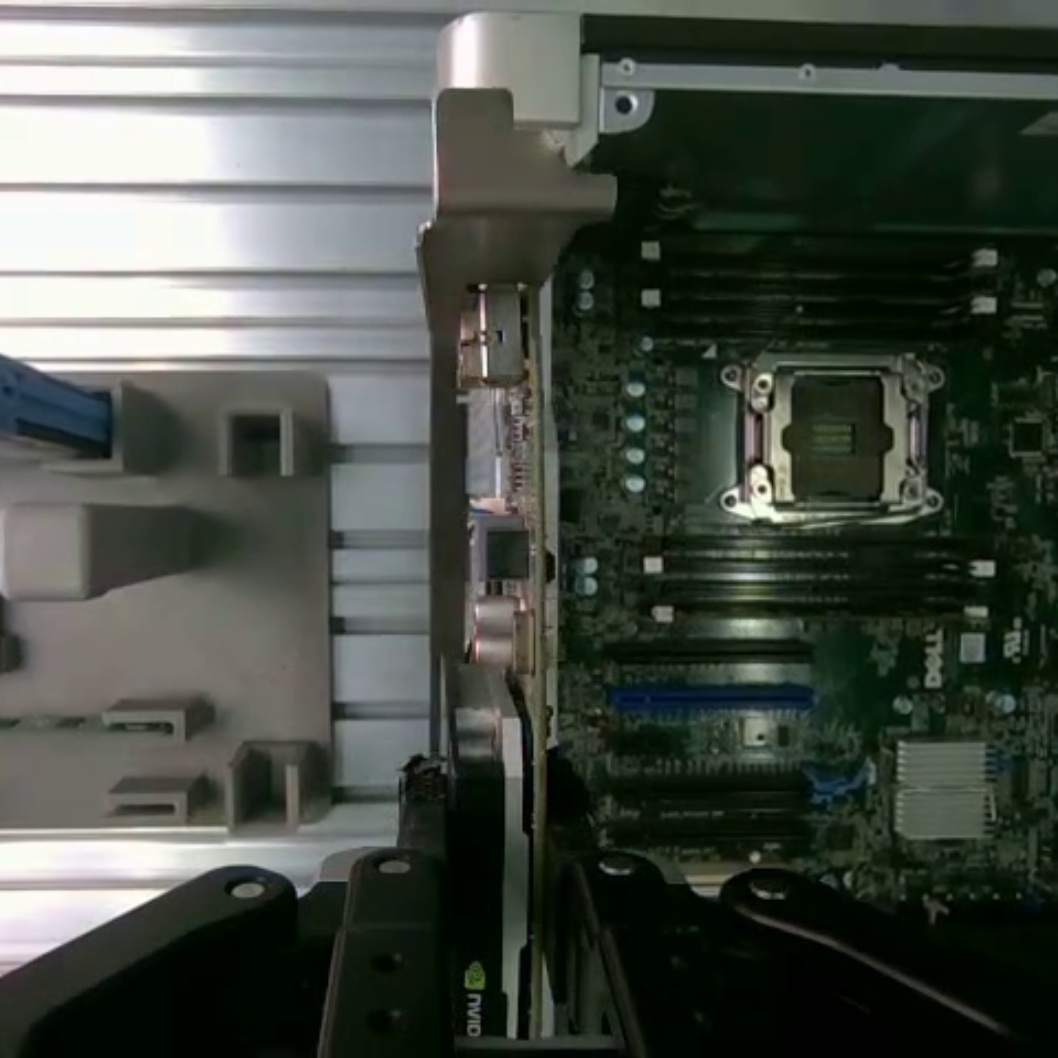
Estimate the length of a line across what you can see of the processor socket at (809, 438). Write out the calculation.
Physical span ≈ 8.4 cm
Edges: (741, 438), (926, 438)
Span in the image = 926 − 741 = 185 px
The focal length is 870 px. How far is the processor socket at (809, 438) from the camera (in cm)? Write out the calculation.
Distance from the camera = focal length × physical span ÷ span in the image = 870 × 8.4 ÷ 185 = 39.5 cm
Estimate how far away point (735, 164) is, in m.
0.30
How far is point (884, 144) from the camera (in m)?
0.28
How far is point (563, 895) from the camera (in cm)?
11.5
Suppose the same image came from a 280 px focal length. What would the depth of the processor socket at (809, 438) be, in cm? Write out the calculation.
Distance from the camera = focal length × physical span ÷ span in the image = 280 × 8.4 ÷ 185 = 12.7 cm
